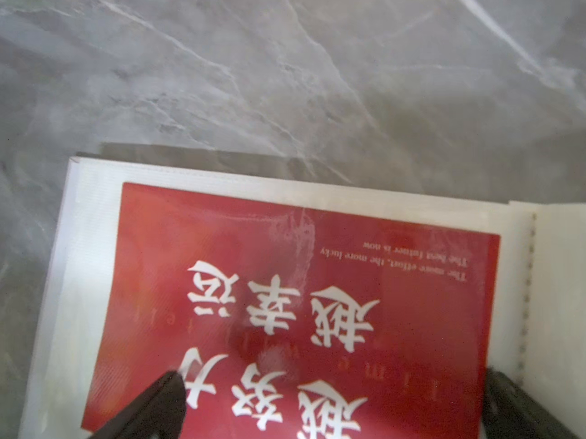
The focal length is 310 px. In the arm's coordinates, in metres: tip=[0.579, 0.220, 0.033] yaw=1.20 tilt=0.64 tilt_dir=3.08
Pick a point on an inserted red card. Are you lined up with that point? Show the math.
Inserted red card: at (315, 319)
Spot straight below the gripper: (338, 379)
Error right in the picture ≈ -0.008 m
Error up in the picture ≈ 0.018 m
Picture right, in the arm's axes = (cos(yaw), sin(yaw)) = (cos(1.20), sin(1.20)) = (0.362, 0.932)
Picture up, in the arm's axes = (-sin(yaw), cos(yaw)) = (-0.932, 0.362)
Move = error right * picture right + error up * picture up = -0.008 * (0.362, 0.932) + 0.018 * (-0.932, 0.362) = (-0.020, -0.001) m
Goal = tip + move = (0.579, 0.220) + (-0.020, -0.001) = (0.559, 0.219) m
Distance to move = sqrt((-0.020)^2 + (-0.001)^2) = 0.02002 m
Lined up (within 0.02 m)? 0.02002 >= 0.02, so no
